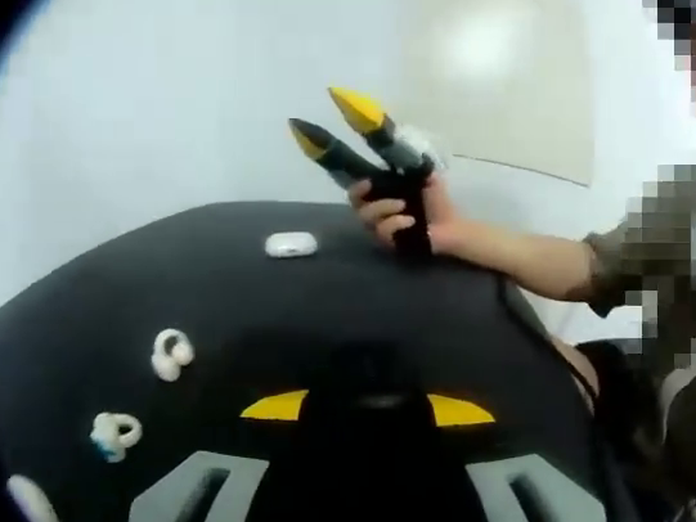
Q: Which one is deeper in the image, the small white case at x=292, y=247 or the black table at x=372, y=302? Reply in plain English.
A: Given the black table at x=372, y=302 and the small white case at x=292, y=247, the farther one from the lens is the small white case.
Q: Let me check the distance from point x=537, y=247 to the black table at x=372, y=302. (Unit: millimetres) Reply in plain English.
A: The estimated distance from the black table at x=372, y=302 to point x=537, y=247 is 198 millimetres.
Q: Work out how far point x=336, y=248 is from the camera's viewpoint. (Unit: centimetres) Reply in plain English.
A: Looking through the camera, point x=336, y=248 is about 34 centimetres away.
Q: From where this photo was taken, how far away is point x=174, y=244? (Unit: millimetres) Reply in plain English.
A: Point x=174, y=244 has a depth from the camera of 354 millimetres.
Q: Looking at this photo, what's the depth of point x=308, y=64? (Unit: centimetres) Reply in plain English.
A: Looking through the camera, point x=308, y=64 is about 57 centimetres away.
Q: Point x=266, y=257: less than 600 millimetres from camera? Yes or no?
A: yes
